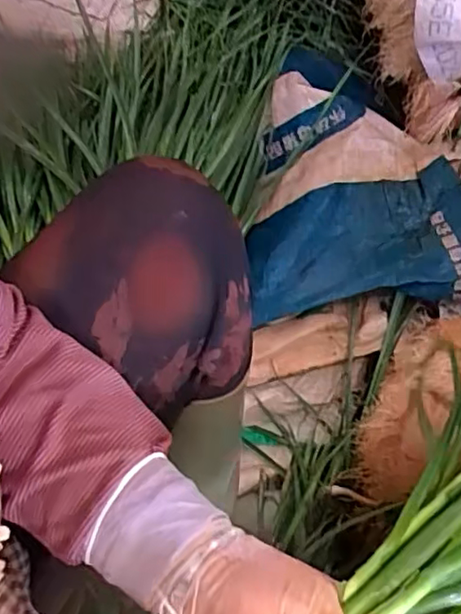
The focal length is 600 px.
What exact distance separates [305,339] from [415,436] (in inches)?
8.05

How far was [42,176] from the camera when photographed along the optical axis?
2.489 feet

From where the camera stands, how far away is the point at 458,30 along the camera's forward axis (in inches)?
25.87

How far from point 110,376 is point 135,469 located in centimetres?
6.3

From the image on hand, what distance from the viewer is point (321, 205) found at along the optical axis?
73.6 centimetres

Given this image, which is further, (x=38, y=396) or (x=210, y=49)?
(x=210, y=49)

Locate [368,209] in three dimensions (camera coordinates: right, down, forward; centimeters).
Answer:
(17.0, -12.1, 73.8)

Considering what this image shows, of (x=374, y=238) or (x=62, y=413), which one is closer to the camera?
(x=62, y=413)

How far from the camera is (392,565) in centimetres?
28.9

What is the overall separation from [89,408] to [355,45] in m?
0.770

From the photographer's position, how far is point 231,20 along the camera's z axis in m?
0.932

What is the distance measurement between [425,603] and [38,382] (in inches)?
8.72

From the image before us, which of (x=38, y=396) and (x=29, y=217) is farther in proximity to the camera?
(x=29, y=217)

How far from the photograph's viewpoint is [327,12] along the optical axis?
0.955 meters

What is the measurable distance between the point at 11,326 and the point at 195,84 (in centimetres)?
61.6

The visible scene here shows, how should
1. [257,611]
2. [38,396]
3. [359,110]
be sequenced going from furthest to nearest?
[359,110] > [38,396] > [257,611]

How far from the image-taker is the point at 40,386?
0.326m

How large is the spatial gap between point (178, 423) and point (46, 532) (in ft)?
0.402

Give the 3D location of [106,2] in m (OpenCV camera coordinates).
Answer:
(-0.228, -0.561, 1.096)

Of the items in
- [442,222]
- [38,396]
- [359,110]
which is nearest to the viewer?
[38,396]

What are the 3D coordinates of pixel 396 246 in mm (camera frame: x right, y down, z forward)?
(199, -73, 716)

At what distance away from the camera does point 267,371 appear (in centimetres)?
68.1

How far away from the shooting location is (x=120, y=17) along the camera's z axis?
105.5cm
